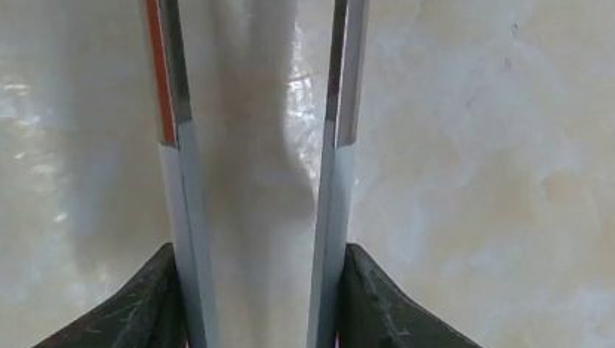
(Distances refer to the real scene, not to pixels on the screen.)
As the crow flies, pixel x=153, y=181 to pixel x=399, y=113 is 2.5 in.
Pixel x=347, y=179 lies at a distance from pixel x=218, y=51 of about 1.8 in.
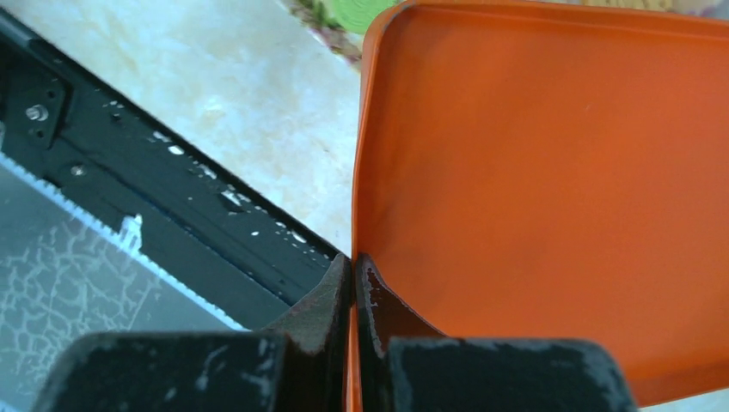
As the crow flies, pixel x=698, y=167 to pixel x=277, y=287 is 11.8 in.
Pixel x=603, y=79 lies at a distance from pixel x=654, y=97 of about 1.1 in.
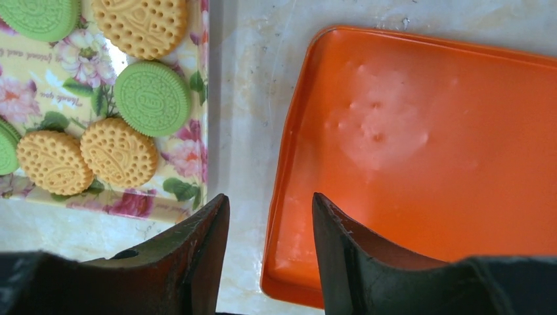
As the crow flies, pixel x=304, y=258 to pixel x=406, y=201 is 3.5 in.
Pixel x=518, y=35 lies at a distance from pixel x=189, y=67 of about 6.9 in.
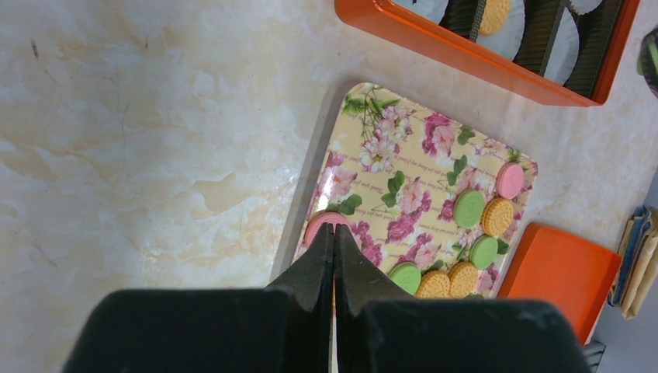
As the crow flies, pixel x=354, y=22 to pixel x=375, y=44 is 1.3 in.
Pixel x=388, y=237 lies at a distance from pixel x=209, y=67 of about 8.8 in.
